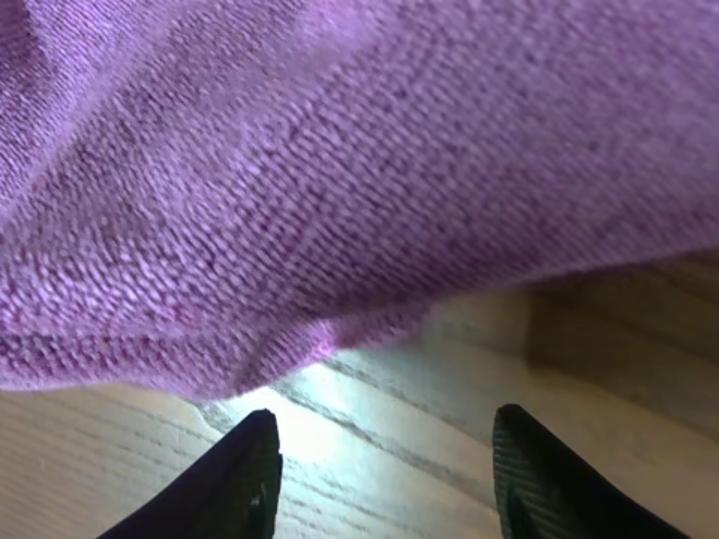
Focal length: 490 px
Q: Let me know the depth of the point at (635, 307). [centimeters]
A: around 9.7 centimeters
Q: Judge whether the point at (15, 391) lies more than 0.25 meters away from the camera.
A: no
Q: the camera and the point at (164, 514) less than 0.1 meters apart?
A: yes
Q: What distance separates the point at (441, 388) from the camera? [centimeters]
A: around 11.3 centimeters
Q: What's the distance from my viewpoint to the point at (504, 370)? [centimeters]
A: around 10.8 centimeters
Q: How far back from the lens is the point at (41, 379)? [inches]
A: around 3.1 inches
